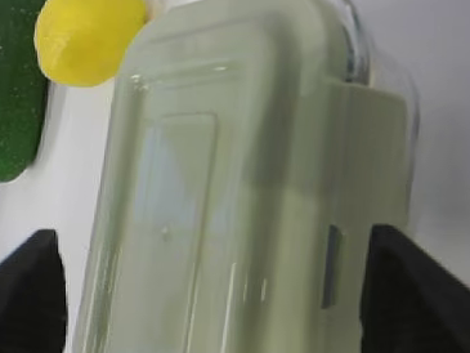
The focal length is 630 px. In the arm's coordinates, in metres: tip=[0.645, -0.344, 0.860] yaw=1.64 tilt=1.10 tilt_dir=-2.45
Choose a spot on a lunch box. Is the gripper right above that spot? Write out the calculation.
Lunch box: pixel (237, 240)
Spot straight below the gripper: (290, 282)
Gap right in the picture ≈ -0.012 m
Gap up in the picture ≈ 0.011 m
Picture right, in the arm's axes = (cos(yaw), sin(yaw)) = (cos(1.64), sin(1.64)) = (-0.069, 0.998)
Picture up, in the arm's axes = (-sin(yaw), cos(yaw)) = (-0.998, -0.069)
Move = gap right * picture right + gap up * picture up = -0.012 * (-0.069, 0.998) + 0.011 * (-0.998, -0.069) = (-0.010, -0.013) m
Goal = tip + move = (0.645, -0.344) + (-0.010, -0.013) = (0.635, -0.357) m
Length of the move = sqrt((-0.010)^2 + (-0.013)^2) = 0.016 m
Lined up (within 0.02 m)? 0.016 < 0.02, so yes
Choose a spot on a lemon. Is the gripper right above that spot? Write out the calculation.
Lemon: pixel (88, 26)
Spot straight below the gripper: (290, 282)
Gap right in the picture ≈ -0.131 m
Gap up in the picture ≈ 0.134 m
Picture right, in the arm's axes = (cos(yaw), sin(yaw)) = (cos(1.64), sin(1.64)) = (-0.069, 0.998)
Picture up, in the arm's axes = (-sin(yaw), cos(yaw)) = (-0.998, -0.069)
Move = gap right * picture right + gap up * picture up = -0.131 * (-0.069, 0.998) + 0.134 * (-0.998, -0.069) = (-0.125, -0.140) m
Goal = tip + move = (0.645, -0.344) + (-0.125, -0.140) = (0.520, -0.484) m
Length of the move = sqrt((-0.125)^2 + (-0.140)^2) = 0.188 m
Lined up (within 0.02 m)? 0.188 >= 0.02, so no
